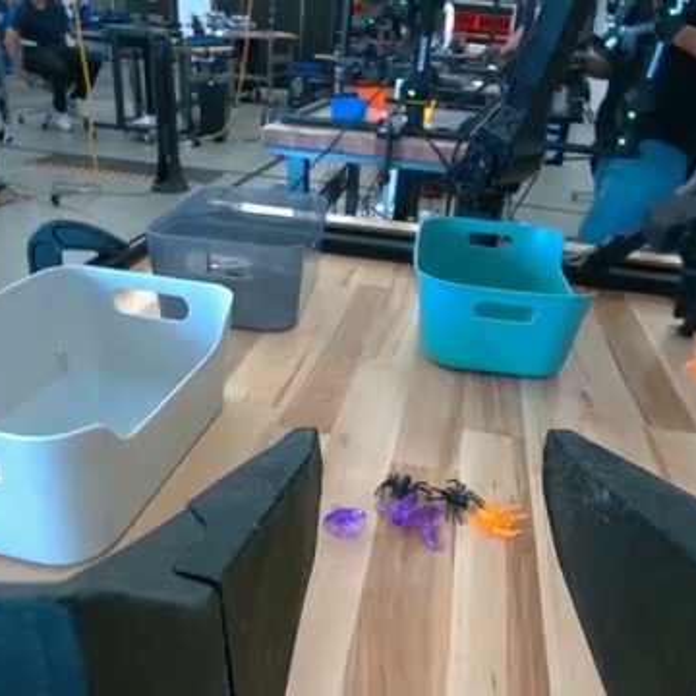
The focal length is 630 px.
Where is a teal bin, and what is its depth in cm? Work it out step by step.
Pixel: (503, 310)
Edges: (421, 290), (588, 306)
Size in pixels = sqrt((588 - 421)^2 + (306 - 290)^2) = 168 px
Physical size ≈ 12.7 cm
Distance = focal length * physical size / size in pixels = 630 * 12.7 / 168 = 47.6 cm
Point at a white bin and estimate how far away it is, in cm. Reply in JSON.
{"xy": [22, 416], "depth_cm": 40.6}
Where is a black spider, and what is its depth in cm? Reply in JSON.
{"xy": [457, 495], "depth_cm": 37.2}
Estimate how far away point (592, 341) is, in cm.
59.7
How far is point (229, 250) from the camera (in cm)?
51.0
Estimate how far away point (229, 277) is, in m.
0.523
